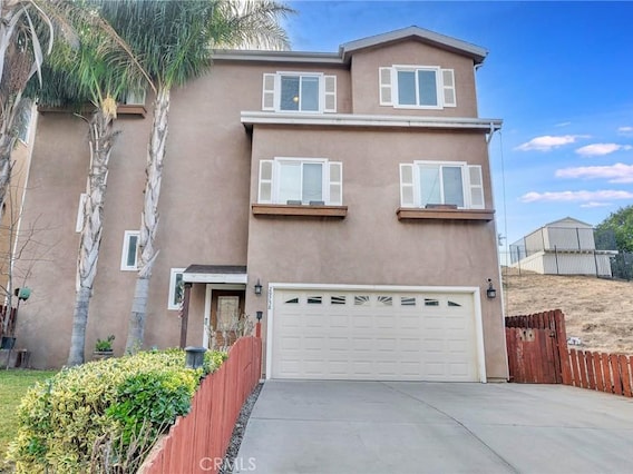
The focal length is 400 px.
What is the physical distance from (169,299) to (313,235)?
4.35 metres

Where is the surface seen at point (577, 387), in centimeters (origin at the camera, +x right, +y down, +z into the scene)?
(576, 333, 910)

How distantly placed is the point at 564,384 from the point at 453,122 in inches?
279

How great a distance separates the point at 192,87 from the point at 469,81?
8589mm

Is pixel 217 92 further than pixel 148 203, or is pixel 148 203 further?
pixel 217 92

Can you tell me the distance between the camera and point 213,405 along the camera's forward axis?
354 centimetres

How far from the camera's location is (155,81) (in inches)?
442

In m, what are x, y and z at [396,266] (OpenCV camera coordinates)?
(2.05, 0.76, 10.51)

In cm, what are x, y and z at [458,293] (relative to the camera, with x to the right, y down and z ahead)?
(366, 145, 1054)

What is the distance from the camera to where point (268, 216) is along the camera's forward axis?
10533 mm

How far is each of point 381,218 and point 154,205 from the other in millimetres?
6060

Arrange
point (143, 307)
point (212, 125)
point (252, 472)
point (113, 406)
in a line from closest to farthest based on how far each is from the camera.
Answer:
point (113, 406)
point (252, 472)
point (143, 307)
point (212, 125)

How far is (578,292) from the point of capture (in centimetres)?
1827

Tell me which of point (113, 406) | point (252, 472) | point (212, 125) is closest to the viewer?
point (113, 406)

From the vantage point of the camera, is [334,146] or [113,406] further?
[334,146]

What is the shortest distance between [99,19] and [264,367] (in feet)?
30.7

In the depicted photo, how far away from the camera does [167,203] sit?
1154 cm

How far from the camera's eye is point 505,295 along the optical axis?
18377 mm

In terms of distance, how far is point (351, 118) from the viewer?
11.2 meters

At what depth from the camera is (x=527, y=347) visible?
10.2 m

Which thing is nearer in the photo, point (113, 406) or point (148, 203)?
point (113, 406)

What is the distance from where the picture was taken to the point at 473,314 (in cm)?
1047

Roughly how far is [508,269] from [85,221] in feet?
67.6
